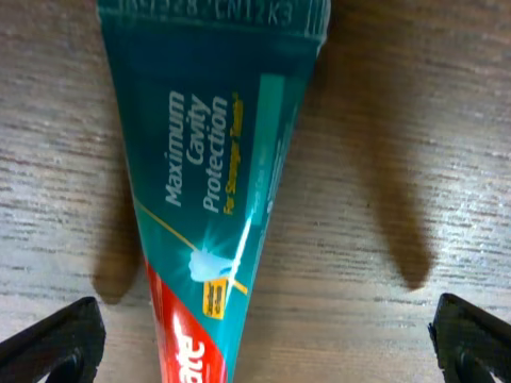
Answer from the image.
the Colgate toothpaste tube lateral offset from the fingertips: Left by 8 mm
lens-to-Colgate toothpaste tube distance: 51 mm
